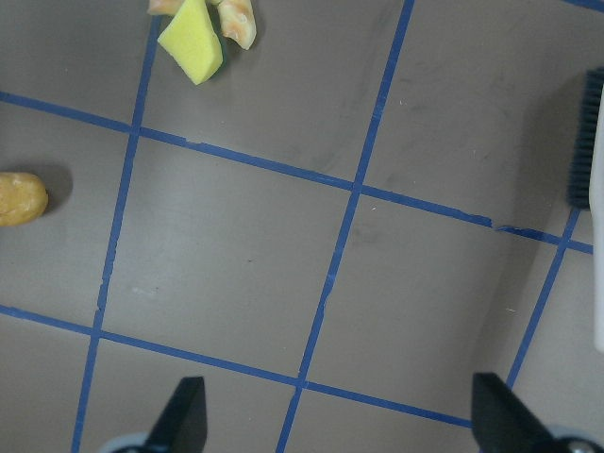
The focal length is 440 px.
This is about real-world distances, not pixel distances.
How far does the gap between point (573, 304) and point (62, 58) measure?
24.30 inches

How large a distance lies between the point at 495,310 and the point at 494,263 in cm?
5.5

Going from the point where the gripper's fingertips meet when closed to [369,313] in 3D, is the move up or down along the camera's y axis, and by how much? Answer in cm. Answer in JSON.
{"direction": "down", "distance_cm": 4.3}

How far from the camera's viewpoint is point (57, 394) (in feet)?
1.72

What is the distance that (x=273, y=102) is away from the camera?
458 millimetres

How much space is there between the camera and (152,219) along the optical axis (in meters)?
0.48

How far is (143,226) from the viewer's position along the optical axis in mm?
483

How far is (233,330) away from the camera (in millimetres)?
504

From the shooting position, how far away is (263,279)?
0.49 m

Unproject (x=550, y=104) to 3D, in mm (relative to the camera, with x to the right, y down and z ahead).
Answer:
(253, -124, 453)

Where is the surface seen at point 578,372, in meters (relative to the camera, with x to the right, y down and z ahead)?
(0.317, 0.175, 0.509)

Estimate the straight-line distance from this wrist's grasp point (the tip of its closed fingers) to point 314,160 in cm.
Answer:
33.4

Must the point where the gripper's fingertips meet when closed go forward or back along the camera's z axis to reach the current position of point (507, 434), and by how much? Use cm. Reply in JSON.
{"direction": "back", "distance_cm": 3.9}

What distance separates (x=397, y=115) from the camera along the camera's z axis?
0.46 meters

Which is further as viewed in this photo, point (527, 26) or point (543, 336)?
point (543, 336)

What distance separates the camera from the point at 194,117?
462 millimetres

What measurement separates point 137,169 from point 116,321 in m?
0.18

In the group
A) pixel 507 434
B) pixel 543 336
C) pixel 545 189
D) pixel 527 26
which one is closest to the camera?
pixel 507 434

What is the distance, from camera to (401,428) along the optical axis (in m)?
0.53

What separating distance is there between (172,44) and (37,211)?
22.0cm

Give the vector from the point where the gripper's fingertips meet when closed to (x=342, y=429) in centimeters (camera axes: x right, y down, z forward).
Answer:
(3.1, 18.9, 36.7)

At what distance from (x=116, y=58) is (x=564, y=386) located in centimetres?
62.3

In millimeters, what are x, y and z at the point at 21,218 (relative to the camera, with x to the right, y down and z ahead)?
(-289, -5, 438)

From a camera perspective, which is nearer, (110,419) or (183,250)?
(183,250)

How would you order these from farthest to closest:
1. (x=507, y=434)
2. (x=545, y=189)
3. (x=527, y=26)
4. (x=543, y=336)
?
(x=543, y=336) → (x=545, y=189) → (x=527, y=26) → (x=507, y=434)

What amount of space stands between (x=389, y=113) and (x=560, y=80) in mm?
178

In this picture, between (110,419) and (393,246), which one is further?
(110,419)
